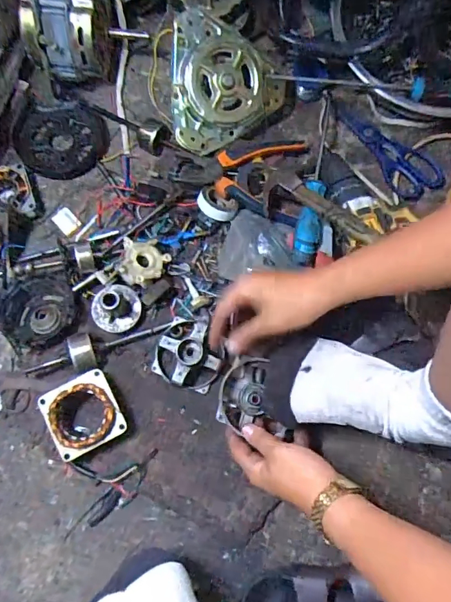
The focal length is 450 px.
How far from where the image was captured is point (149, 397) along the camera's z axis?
527 mm

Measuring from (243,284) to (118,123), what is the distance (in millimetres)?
359

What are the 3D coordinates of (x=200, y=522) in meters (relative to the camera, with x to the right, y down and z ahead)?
(-0.028, 0.243, 0.497)

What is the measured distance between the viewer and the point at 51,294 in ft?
1.853

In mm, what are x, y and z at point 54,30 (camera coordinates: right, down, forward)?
(-216, -342, 562)

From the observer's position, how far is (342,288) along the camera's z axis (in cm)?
40.2

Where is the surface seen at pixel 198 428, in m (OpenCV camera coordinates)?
(-0.031, 0.146, 0.520)

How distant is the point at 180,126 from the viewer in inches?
23.38

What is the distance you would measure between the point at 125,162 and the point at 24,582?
519 mm

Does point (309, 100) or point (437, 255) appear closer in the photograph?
point (437, 255)

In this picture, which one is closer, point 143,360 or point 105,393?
point 105,393

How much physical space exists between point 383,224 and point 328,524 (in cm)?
34.0

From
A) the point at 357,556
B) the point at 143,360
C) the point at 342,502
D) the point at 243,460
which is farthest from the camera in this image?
the point at 143,360

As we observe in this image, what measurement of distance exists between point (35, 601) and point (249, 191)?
0.523 metres

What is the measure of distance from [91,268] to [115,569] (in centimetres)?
33.5

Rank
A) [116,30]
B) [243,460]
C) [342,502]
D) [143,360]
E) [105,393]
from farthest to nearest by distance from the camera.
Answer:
1. [116,30]
2. [143,360]
3. [105,393]
4. [243,460]
5. [342,502]

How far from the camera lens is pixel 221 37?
56.7 centimetres

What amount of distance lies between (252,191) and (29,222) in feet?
0.991

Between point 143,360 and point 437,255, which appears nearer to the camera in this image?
point 437,255

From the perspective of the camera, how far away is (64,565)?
0.479m

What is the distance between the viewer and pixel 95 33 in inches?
23.25

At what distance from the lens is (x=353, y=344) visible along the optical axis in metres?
0.518

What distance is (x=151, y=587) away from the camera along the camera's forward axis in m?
0.388
